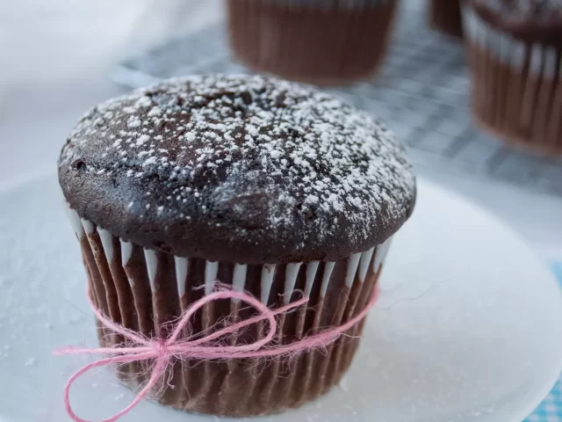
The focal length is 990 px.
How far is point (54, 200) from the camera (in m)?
0.26
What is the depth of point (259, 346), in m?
0.20
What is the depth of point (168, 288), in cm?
19.7
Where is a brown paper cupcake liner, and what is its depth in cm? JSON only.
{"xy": [232, 381], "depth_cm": 20.6}
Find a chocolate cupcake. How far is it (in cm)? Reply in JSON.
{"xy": [235, 223], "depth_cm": 18.5}
